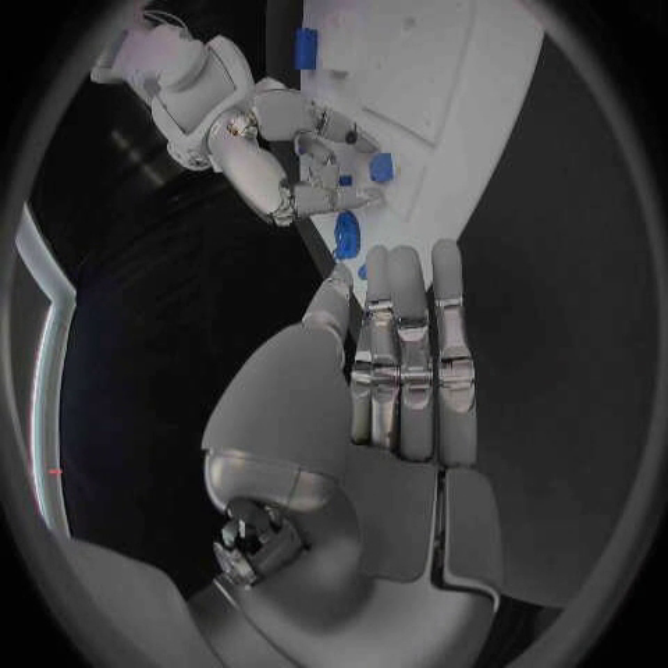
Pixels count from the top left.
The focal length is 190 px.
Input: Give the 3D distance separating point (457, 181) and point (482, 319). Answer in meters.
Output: Around 0.096m.
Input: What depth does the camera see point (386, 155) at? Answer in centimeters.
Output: Depth: 15.0cm.
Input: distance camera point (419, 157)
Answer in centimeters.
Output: 13.2cm.
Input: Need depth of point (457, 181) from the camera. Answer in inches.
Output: 4.5in, roughly.
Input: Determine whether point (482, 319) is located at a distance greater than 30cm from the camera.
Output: No.
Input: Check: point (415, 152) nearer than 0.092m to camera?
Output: No.
